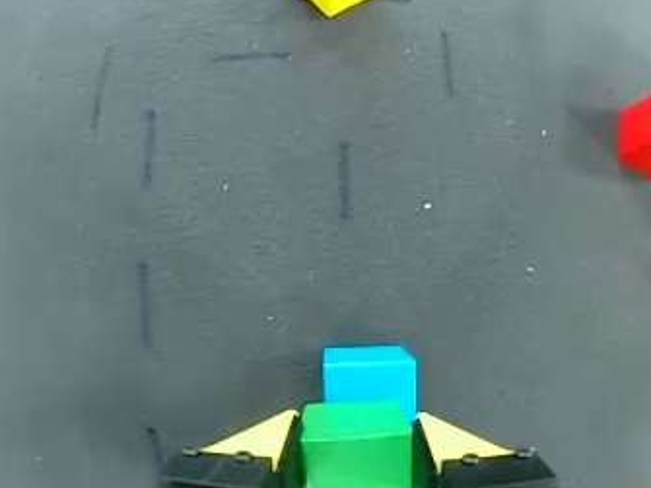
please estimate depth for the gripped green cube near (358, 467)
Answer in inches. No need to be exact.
Roughly 4in.
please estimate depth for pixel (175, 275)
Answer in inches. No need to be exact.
Roughly 6in.
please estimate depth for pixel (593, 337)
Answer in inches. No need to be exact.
Roughly 6in.
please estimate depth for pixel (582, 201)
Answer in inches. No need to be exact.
Roughly 6in.
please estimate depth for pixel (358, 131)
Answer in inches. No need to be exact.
Roughly 6in.
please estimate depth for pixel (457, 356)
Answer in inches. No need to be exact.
Roughly 6in.
